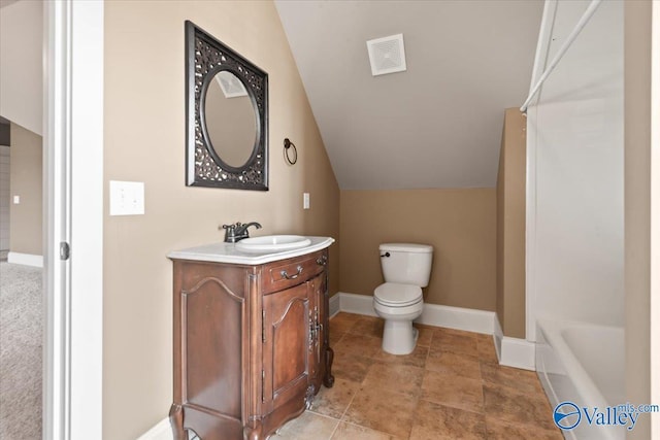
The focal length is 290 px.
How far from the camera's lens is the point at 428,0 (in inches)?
69.0

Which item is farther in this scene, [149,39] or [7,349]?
[7,349]

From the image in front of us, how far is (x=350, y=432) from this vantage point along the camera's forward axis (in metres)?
1.39

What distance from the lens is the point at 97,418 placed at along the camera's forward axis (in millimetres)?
1015

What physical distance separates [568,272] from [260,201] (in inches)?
75.9

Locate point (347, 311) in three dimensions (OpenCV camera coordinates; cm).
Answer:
(17, 94, 302)

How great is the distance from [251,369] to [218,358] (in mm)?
158

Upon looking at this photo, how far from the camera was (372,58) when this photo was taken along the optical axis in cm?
204

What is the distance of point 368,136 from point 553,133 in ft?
4.18

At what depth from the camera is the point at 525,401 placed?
1.64 meters

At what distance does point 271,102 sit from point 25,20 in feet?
5.06

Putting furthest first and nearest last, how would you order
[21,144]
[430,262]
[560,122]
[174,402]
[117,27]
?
1. [21,144]
2. [430,262]
3. [560,122]
4. [174,402]
5. [117,27]

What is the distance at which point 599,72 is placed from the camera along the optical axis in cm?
146

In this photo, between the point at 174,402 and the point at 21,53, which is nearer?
the point at 174,402

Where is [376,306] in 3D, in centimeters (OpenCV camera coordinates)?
(34, 63, 214)

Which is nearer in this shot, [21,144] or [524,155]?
[524,155]

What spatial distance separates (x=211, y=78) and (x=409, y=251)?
192cm

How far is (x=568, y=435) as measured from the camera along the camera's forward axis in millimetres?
1311

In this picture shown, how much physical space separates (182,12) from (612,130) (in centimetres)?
208

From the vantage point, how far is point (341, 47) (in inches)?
81.3

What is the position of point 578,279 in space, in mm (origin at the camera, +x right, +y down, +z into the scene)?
(1444, 348, 1715)

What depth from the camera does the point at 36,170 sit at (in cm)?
429

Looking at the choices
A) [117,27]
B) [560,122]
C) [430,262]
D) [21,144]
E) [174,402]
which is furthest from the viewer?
[21,144]
